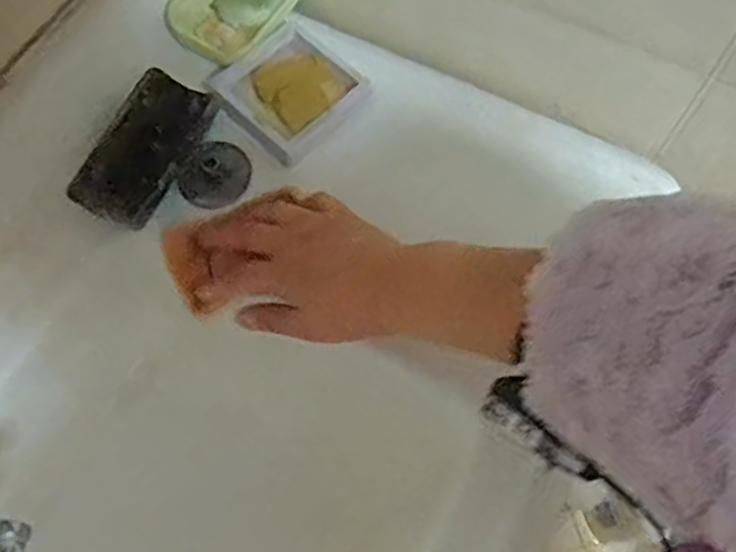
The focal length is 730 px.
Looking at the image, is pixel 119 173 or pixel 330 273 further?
pixel 119 173

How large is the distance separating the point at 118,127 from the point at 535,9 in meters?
0.30

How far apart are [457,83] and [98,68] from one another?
27.3cm

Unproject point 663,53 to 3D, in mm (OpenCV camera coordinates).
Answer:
(195, -147, 489)

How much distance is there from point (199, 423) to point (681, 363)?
35.9 cm

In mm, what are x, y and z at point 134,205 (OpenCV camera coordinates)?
(-165, -50, 511)

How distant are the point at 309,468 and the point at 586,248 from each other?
0.928 feet

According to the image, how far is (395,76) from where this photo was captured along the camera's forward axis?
0.55 meters

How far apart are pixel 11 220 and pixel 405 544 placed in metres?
0.35

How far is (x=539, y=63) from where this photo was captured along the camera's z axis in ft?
1.78

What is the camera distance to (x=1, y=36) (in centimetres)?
50.9

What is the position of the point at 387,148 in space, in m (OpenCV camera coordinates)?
(0.014, -0.094, 0.541)

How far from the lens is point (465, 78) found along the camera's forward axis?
585mm

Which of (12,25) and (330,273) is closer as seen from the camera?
(330,273)

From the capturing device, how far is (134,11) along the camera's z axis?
54.9 centimetres

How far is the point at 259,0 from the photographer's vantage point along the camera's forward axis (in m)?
0.57

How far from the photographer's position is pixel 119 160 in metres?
0.51

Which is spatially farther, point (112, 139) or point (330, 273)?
point (112, 139)

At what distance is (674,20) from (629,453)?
11.85 inches

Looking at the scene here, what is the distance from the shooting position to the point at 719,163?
0.52m

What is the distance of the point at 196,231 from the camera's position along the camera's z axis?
0.50m
